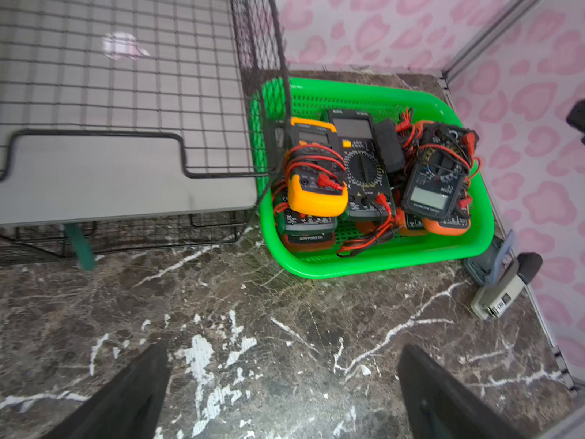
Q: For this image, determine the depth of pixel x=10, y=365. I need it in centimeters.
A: approx. 25.5 centimeters
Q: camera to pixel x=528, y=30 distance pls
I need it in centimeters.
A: approx. 54.8 centimeters
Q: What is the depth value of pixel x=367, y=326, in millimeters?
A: approx. 394 millimeters
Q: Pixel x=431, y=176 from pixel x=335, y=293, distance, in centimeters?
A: approx. 21.1 centimeters
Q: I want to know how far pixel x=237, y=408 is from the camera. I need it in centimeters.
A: approx. 31.0 centimeters
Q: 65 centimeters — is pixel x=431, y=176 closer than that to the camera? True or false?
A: true
